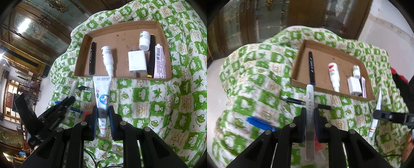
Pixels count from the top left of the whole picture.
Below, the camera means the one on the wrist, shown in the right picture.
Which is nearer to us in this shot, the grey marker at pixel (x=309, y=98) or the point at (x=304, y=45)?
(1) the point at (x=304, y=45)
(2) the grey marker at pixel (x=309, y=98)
2
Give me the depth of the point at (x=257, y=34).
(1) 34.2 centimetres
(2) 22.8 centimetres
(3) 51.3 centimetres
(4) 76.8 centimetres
4
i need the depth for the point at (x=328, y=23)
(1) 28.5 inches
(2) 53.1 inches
1
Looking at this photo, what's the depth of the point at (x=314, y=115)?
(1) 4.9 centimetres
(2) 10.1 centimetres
2
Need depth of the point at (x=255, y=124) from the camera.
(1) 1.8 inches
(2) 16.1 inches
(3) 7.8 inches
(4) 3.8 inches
4
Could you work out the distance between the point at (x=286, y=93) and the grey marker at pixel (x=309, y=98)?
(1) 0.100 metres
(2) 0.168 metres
1
